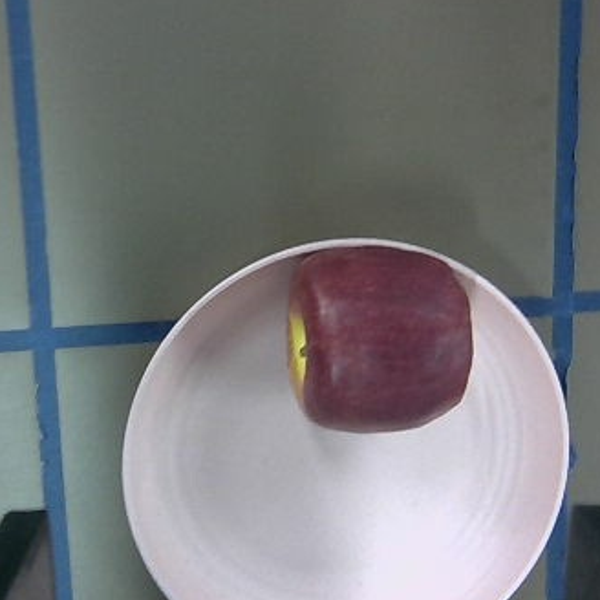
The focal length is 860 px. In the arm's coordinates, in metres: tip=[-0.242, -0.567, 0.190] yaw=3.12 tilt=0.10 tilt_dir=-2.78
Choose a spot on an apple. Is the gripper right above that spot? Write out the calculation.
Apple: pixel (379, 315)
Where the gripper would land: (236, 325)
Offset right in the image ≈ 0.051 m
Offset up in the image ≈ 0.013 m
Image right, in the arm's axes = (cos(yaw), sin(yaw)) = (cos(3.12), sin(3.12)) = (-1.000, 0.022)
Image up, in the arm's axes = (-sin(yaw), cos(yaw)) = (-0.022, -1.000)
Move = offset right × image right + offset up × image up = 0.051 × (-1.000, 0.022) + 0.013 × (-0.022, -1.000) = (-0.051, -0.012) m
Goal = tip + move = (-0.242, -0.567) + (-0.051, -0.012) = (-0.293, -0.579) m
Length of the move = √((-0.051)² + (-0.012)²) = 0.052 m
Lined up (within 0.02 m)? 0.052 ≥ 0.02, so no
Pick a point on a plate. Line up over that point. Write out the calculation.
Plate: pixel (330, 553)
Where the gripper would land: (236, 325)
Offset right in the image ≈ 0.042 m
Offset up in the image ≈ -0.113 m
Image right, in the arm's axes = (cos(yaw), sin(yaw)) = (cos(3.12), sin(3.12)) = (-1.000, 0.022)
Image up, in the arm's axes = (-sin(yaw), cos(yaw)) = (-0.022, -1.000)
Move = offset right × image right + offset up × image up = 0.042 × (-1.000, 0.022) + (-0.113) × (-0.022, -1.000) = (-0.040, 0.114) m
Goal = tip + move = (-0.242, -0.567) + (-0.040, 0.114) = (-0.282, -0.453) m
Length of the move = √((-0.040)² + 0.114²) = 0.121 m
Lined up before the move (within 0.02 m)? 0.121 ≥ 0.02, so no
